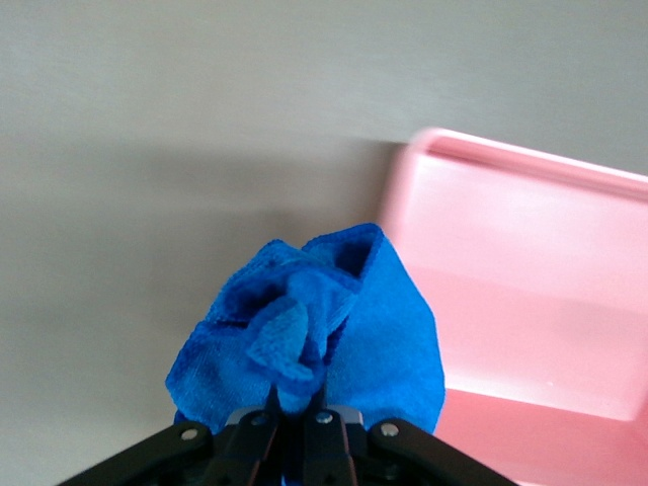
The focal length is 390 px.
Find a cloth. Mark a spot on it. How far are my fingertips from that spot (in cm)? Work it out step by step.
Where the fingertips would meet: pixel (300, 387), depth ≈ 16.4 cm
Cloth: pixel (331, 313), depth ≈ 14.6 cm
Forward = object depth - fingertip depth = 14.6 - 16.4 = -1.8 cm
Right of the fingertips ≈ 1.3 cm
Down from the fingertips ≈ -3.4 cm
Distance = √(forward² + right² + down²) = √((-1.8)² + 1.3² + (-3.4)²) = 4.1 cm
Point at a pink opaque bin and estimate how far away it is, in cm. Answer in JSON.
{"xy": [520, 243], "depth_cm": 34.4}
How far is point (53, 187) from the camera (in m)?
0.334
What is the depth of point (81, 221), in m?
0.342
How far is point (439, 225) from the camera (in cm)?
34.0
